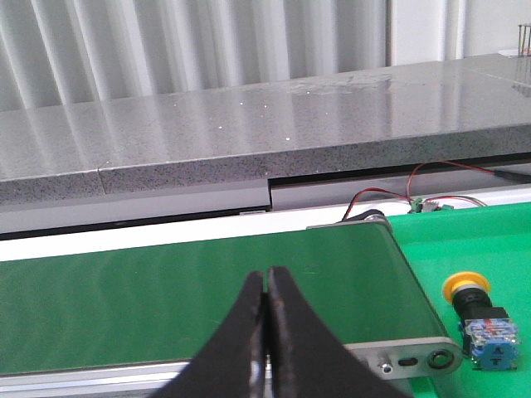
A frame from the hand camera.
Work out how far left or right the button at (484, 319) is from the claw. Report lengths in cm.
right: 16.7 centimetres
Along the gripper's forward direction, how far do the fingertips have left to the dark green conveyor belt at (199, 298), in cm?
17.4 centimetres
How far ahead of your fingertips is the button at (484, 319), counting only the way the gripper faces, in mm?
167 millimetres
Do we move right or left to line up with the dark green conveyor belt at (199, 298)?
left
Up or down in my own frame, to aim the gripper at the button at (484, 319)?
down
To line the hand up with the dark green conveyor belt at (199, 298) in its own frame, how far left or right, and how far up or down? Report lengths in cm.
left: 5.4 centimetres, then down: 12.4 centimetres
